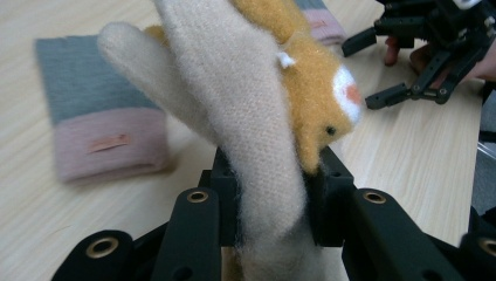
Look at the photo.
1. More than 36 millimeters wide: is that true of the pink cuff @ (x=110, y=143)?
Yes
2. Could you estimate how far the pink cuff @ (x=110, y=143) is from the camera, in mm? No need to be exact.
About 190 millimeters
